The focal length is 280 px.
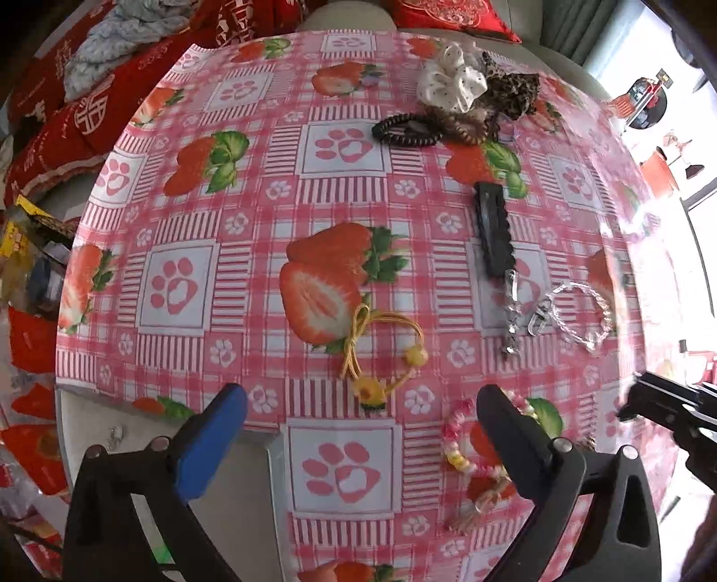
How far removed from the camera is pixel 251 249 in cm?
18.2

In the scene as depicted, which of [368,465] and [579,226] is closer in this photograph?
[368,465]

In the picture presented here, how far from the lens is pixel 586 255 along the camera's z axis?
194 mm

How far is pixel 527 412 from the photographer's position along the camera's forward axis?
15.8 centimetres

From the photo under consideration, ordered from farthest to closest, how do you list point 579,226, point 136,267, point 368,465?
point 579,226 → point 136,267 → point 368,465

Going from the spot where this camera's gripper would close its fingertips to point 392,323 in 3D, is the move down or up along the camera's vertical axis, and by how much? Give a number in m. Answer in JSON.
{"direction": "up", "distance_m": 0.024}

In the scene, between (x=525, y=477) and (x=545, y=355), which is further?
(x=545, y=355)

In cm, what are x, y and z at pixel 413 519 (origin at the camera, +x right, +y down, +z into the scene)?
(3.5, 14.5, 14.4)

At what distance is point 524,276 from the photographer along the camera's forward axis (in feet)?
0.609

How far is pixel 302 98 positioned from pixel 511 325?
28.6 centimetres

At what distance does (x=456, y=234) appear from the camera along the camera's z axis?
0.623 feet

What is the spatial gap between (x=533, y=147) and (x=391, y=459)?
1.062ft

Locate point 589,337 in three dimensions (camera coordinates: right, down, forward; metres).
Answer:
(0.196, 0.027, 0.177)

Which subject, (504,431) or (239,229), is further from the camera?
(239,229)

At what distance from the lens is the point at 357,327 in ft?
0.565

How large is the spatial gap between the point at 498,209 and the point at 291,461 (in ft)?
0.770

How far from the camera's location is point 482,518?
14.4 centimetres

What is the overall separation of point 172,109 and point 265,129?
16.9 cm

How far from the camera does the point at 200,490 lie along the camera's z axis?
0.204 feet

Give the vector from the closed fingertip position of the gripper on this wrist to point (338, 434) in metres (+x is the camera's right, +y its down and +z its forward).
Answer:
(-0.014, 0.044, 0.027)

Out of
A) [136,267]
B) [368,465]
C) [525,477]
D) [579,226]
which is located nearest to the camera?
[525,477]

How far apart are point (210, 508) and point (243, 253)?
187 millimetres

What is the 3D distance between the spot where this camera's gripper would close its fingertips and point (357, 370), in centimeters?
3.5

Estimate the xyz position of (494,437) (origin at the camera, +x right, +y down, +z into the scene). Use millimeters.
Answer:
(50, 49, 87)

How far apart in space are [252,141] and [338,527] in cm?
31.7

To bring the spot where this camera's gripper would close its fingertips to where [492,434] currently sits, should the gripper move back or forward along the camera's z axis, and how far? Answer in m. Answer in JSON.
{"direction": "back", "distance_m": 0.043}

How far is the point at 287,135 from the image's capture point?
0.208m
